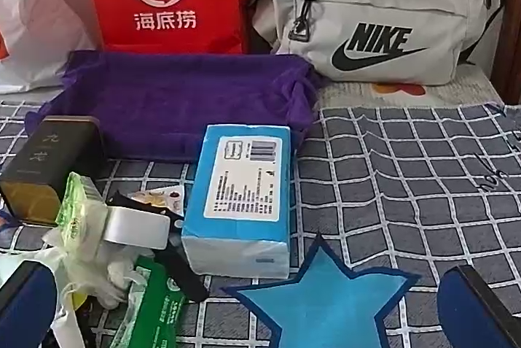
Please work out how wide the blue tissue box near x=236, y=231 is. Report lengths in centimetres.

8.8

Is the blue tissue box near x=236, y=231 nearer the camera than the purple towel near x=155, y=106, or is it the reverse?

blue tissue box

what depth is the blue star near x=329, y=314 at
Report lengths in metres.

0.350

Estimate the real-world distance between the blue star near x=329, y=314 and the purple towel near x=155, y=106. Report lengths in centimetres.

38.4

